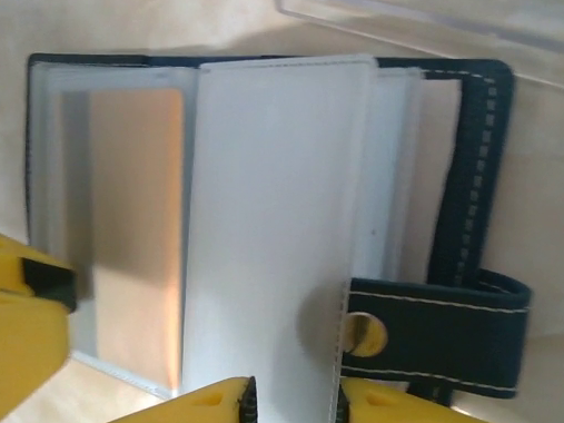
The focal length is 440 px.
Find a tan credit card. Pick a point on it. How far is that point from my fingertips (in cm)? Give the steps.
Where the fingertips would meet: pixel (295, 398), depth ~ 9.3 cm
Tan credit card: pixel (135, 123), depth ~ 12.5 cm
Ahead = object depth - fingertip depth = 12.5 - 9.3 = 3.2 cm
Right of the fingertips ~ -4.6 cm
Down from the fingertips ~ -6.7 cm
Straight-line distance = sqrt(ahead**2 + right**2 + down**2) = sqrt(3.2**2 + (-4.6)**2 + (-6.7)**2) = 8.7 cm
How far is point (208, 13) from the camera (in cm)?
12.1
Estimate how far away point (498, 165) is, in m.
0.09
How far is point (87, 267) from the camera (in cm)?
14.2
